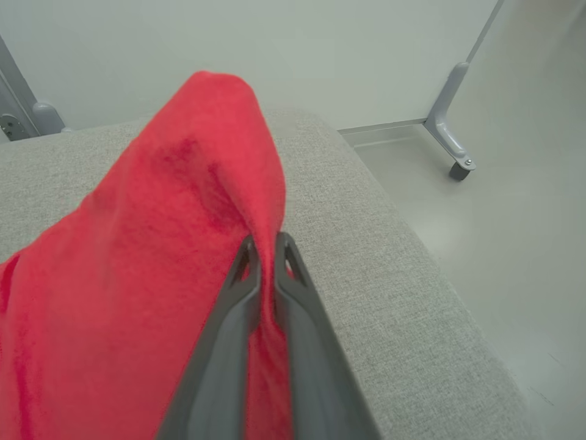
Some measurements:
the spot at pixel (394,374)/the spot at pixel (343,197) farther from lens: spot at pixel (343,197)
the spot at pixel (127,60)/the spot at pixel (70,162) farther from lens: spot at pixel (127,60)
depth to the spot at pixel (443,311) (mm): 228
the spot at pixel (330,137) depth (from camera) (mm): 364
Euclidean the spot at pixel (248,33)–the spot at pixel (343,197) (mm): 457
